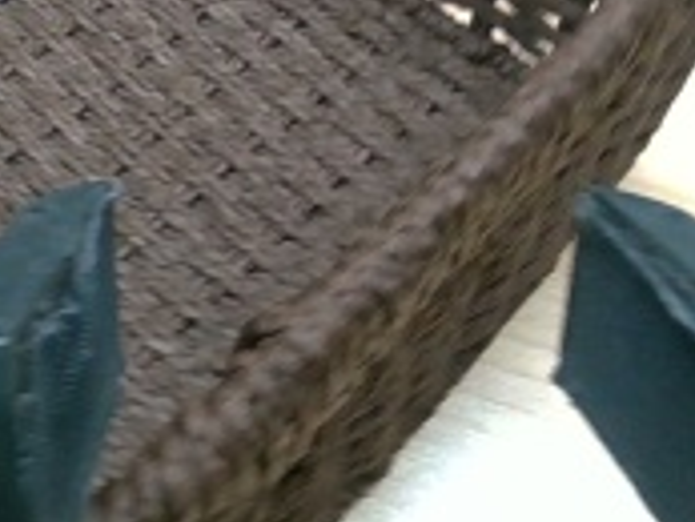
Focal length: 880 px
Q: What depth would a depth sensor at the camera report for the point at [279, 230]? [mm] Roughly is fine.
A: About 238 mm
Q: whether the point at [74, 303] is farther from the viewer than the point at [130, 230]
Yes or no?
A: No
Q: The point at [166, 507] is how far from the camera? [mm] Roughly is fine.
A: About 77 mm
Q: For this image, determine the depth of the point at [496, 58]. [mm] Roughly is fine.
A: About 269 mm
